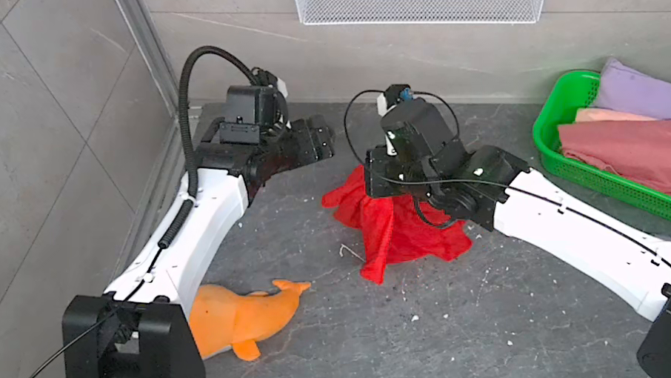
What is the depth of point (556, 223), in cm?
53.1
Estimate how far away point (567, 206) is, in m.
0.539
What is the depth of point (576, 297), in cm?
93.4
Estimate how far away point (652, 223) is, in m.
1.032
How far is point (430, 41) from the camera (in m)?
1.141
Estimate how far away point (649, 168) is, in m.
1.009
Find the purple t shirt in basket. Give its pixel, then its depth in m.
(621, 87), 1.093 m
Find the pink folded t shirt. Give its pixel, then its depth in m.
(665, 158), 1.004 m
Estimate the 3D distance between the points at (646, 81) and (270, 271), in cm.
80.9
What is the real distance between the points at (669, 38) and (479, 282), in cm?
65.3
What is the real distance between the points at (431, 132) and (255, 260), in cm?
54.0
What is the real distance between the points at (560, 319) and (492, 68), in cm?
55.3
